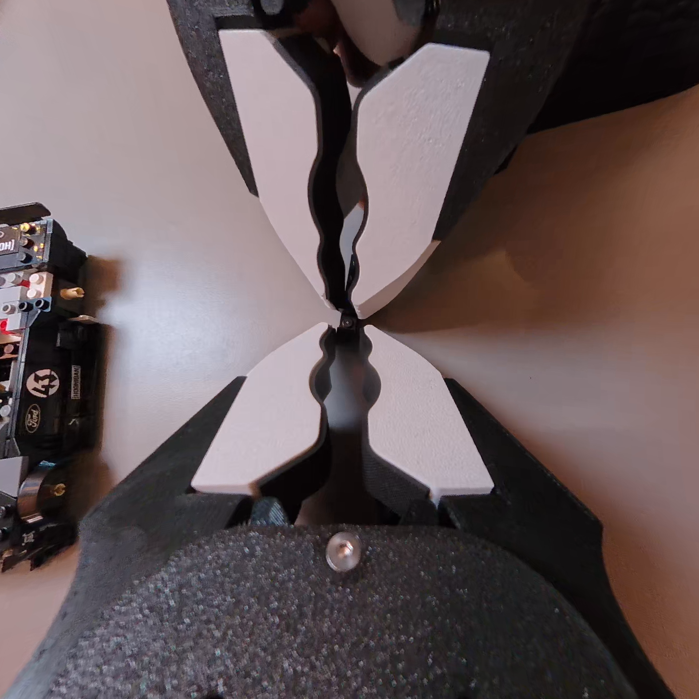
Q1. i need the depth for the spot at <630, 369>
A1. 134 millimeters

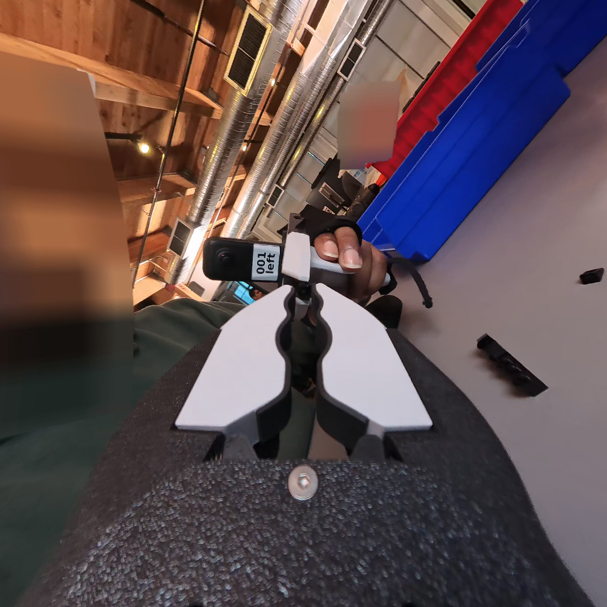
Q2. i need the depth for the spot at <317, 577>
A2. 39 millimeters

